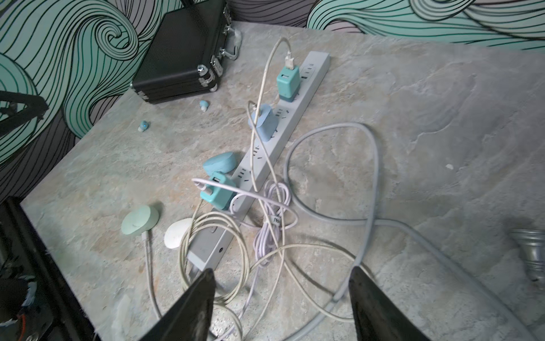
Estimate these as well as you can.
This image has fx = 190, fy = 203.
What's the camera's distance to the spot at pixel (125, 82)? Tell me briefly.
Answer:
The camera is 61 cm from the spot at pixel (125, 82).
What's the camera's distance to the spot at pixel (407, 171)? Tell me briefly.
Answer:
The camera is 29 cm from the spot at pixel (407, 171).
What's the camera's distance to the spot at pixel (51, 134)? Tell me briefly.
Answer:
The camera is 52 cm from the spot at pixel (51, 134).
What's the camera's distance to the spot at pixel (425, 58)? Tell me briefly.
Answer:
The camera is 37 cm from the spot at pixel (425, 58).
